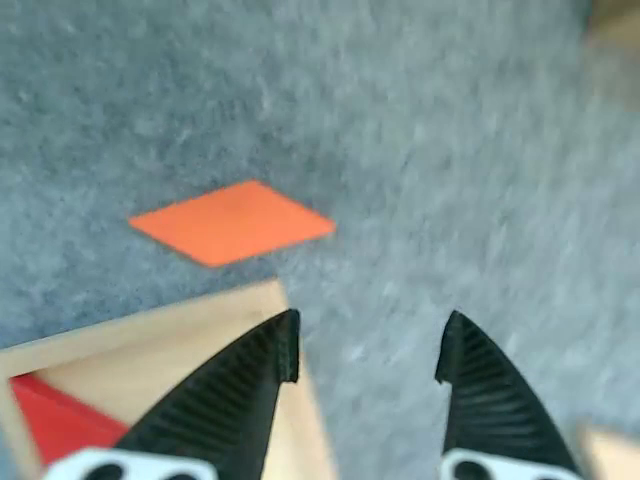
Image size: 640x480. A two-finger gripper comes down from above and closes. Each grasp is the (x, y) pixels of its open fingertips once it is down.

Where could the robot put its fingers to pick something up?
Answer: [[211, 160], [254, 282]]

